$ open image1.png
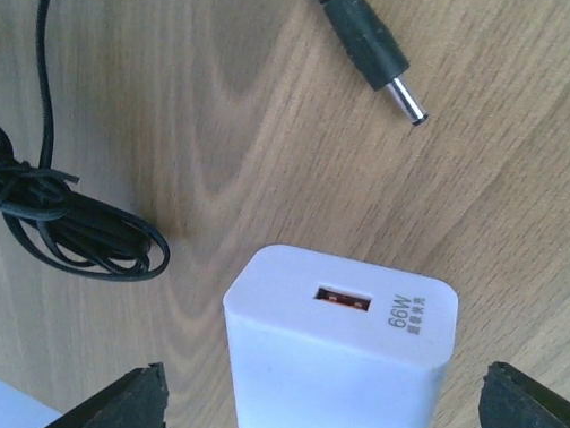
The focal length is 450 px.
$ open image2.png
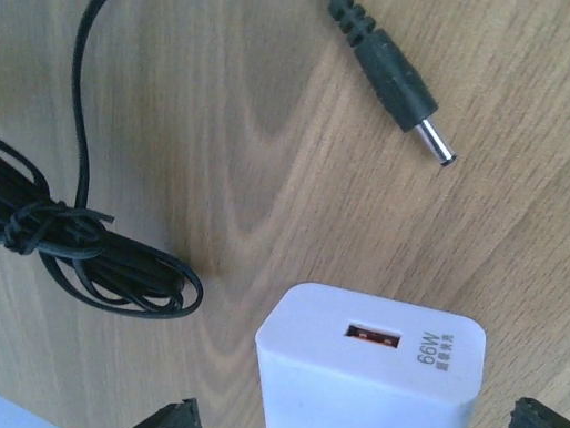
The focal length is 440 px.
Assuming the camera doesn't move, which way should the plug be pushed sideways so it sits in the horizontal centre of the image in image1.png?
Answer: Left.
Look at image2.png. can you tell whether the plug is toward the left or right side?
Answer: Right.
